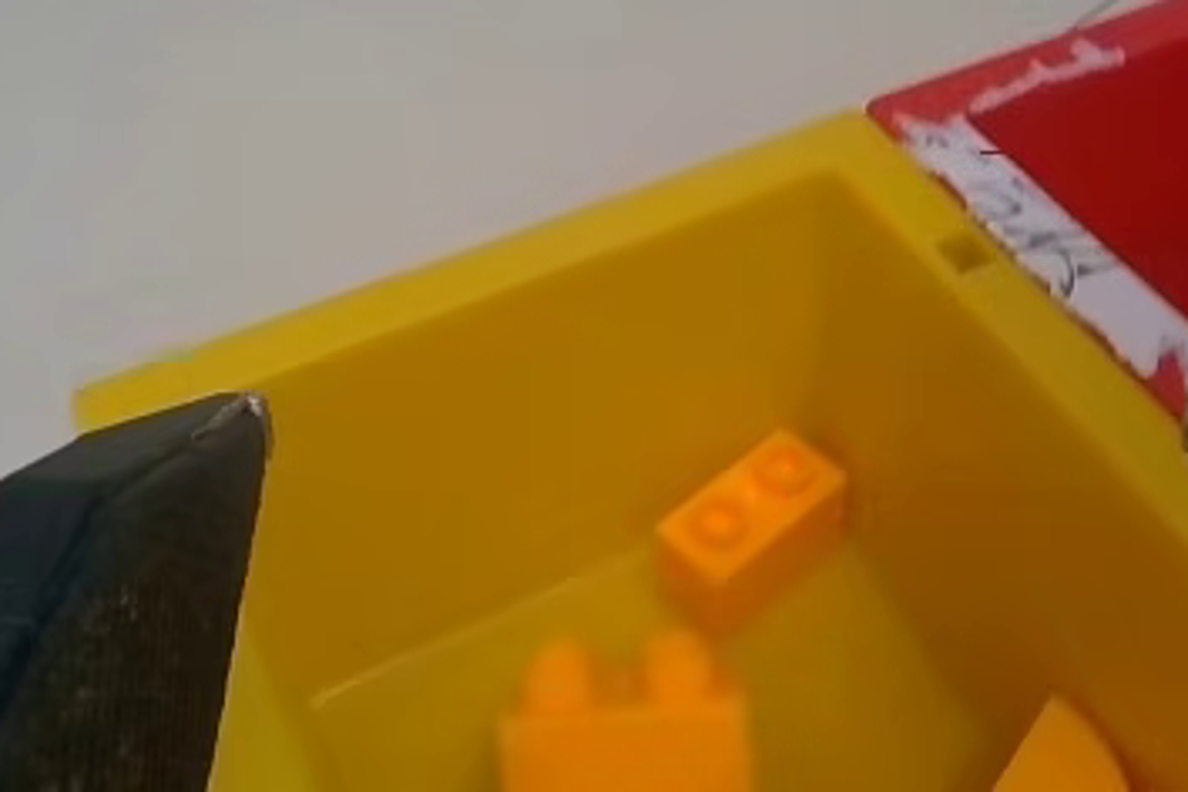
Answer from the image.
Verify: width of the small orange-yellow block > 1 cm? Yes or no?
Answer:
Yes
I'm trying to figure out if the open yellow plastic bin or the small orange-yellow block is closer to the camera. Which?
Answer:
I'd say the open yellow plastic bin.
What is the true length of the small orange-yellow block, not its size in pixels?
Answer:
Roughly 3.3 cm at its longest.
